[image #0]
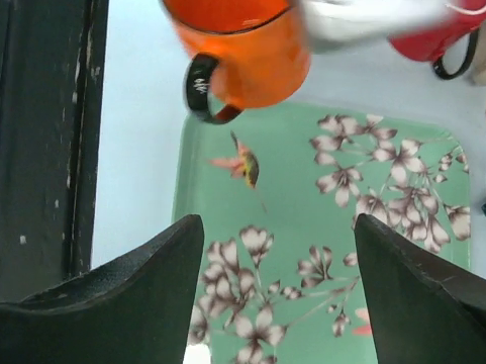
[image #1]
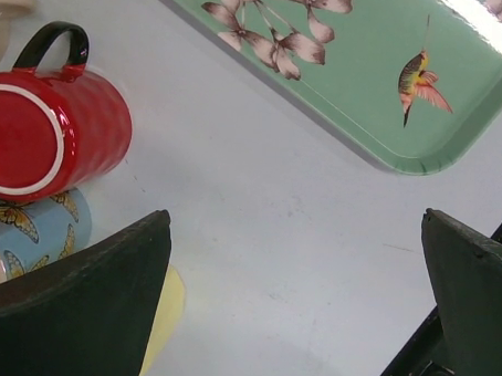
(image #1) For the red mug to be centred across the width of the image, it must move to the right.
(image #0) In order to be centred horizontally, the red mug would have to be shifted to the left.
